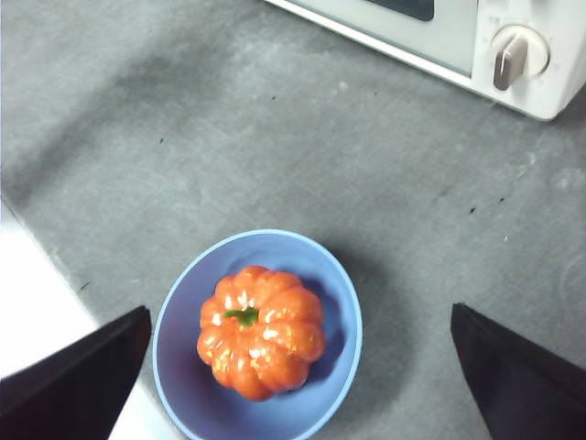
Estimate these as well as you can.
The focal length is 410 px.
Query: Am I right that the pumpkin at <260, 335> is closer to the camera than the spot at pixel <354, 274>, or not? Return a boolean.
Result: True
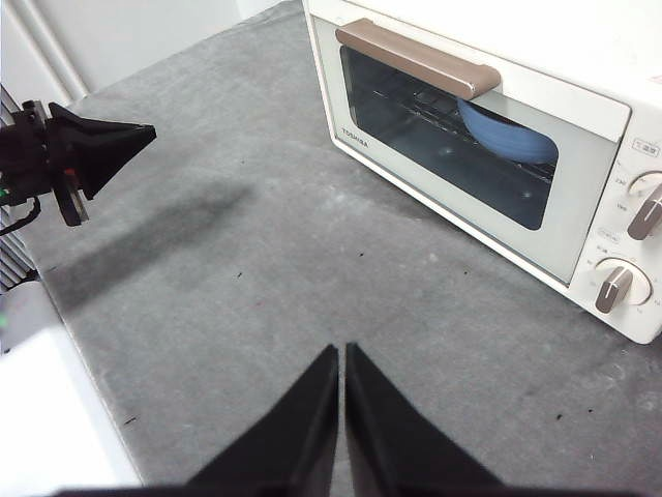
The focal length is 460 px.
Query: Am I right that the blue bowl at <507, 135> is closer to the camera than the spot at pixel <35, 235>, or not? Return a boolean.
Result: True
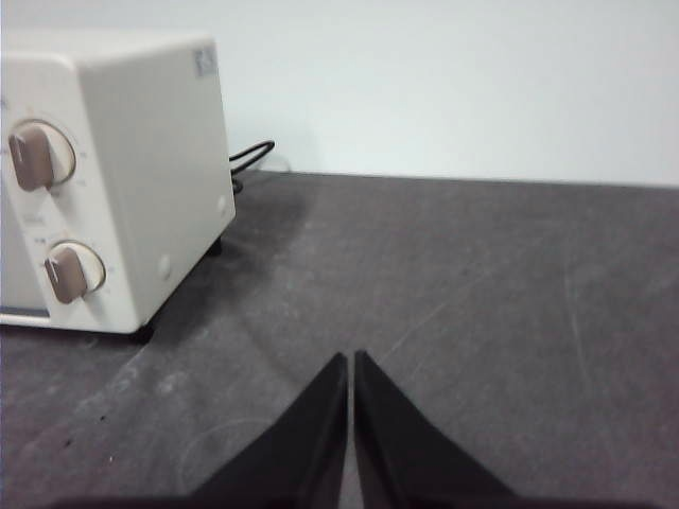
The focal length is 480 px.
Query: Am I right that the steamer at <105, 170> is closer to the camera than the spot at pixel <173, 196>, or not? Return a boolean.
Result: True
